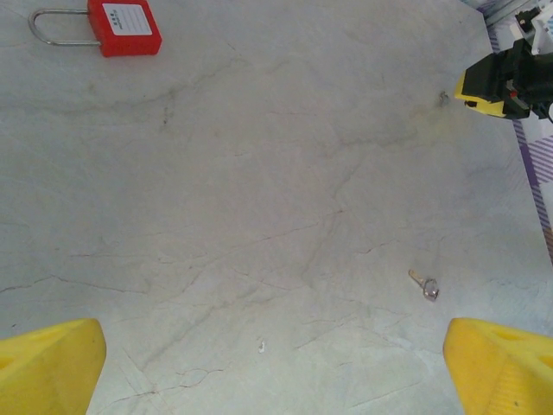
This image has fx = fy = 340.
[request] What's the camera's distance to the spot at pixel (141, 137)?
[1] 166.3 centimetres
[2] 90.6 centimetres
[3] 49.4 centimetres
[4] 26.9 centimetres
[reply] [4]
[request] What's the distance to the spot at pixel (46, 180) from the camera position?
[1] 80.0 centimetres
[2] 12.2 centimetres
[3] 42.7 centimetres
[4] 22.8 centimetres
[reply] [4]
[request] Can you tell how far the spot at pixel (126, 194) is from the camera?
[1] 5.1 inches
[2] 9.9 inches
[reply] [2]
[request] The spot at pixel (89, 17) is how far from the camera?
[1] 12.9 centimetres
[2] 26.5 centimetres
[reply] [2]
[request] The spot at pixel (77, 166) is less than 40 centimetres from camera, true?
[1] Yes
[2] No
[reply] [1]
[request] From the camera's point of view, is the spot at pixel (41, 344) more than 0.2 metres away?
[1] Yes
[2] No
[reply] [2]
